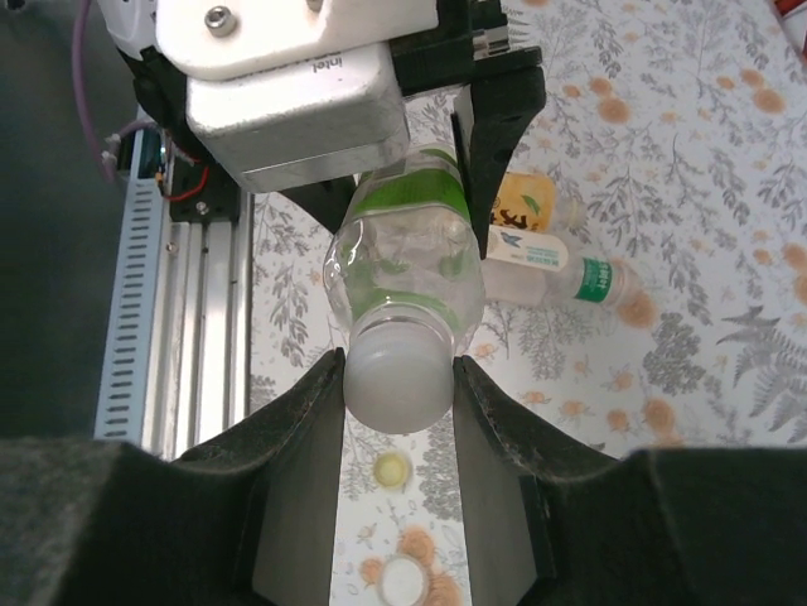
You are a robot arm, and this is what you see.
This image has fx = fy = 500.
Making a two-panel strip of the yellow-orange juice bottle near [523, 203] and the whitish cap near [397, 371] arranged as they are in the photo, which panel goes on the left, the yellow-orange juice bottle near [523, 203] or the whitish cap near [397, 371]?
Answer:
the whitish cap
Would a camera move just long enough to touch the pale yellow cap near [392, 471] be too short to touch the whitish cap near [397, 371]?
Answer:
no
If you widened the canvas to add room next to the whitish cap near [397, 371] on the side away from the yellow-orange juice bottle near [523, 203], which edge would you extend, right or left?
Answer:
left
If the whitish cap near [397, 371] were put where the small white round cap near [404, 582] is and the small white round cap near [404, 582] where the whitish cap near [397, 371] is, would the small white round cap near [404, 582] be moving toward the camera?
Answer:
yes
